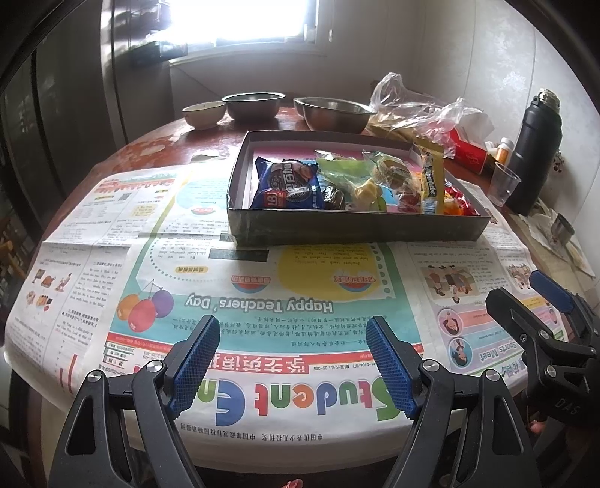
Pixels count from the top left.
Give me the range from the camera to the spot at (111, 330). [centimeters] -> Estimated at 13.6 centimeters.
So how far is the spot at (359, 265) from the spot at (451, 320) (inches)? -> Around 3.9 inches, point to point.
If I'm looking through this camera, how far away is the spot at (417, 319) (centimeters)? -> Maybe 16.3 centimeters.
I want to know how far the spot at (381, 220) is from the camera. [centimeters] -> Its depth is about 19.4 centimeters.
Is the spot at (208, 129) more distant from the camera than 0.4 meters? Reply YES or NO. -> YES
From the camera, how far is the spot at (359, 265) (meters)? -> Its depth is about 0.198 meters.
